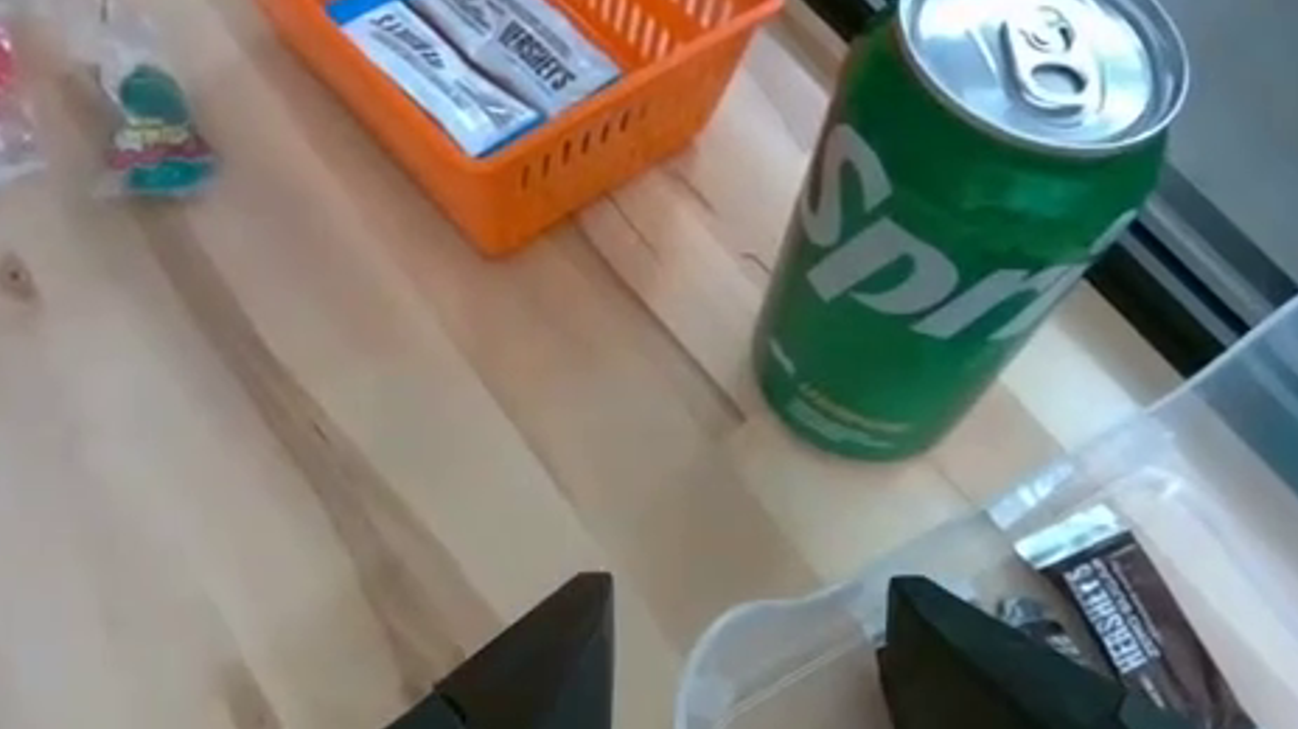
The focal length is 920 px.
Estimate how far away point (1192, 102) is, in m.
1.557
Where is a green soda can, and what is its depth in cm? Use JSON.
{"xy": [985, 166], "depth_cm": 15.8}
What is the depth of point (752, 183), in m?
0.300
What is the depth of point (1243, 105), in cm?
157.0
